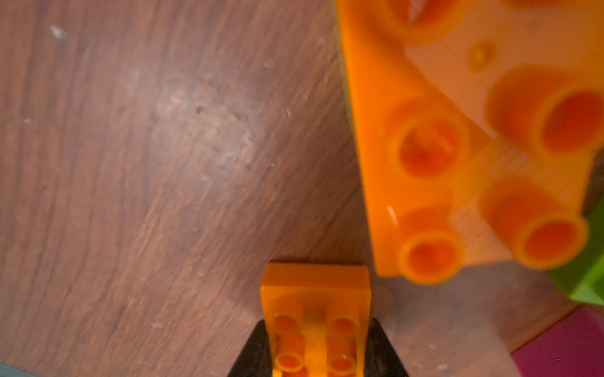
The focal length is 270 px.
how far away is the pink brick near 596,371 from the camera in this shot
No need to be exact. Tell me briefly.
0.07 m, roughly.
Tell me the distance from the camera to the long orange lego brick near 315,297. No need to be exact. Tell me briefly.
Close to 0.08 m.
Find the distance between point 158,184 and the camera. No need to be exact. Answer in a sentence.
Point 158,184 sits about 0.08 m away.
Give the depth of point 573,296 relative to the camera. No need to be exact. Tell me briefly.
About 0.07 m from the camera.
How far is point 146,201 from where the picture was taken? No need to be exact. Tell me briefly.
Around 0.08 m.
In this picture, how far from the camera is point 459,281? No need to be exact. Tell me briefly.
Depth: 0.08 m.
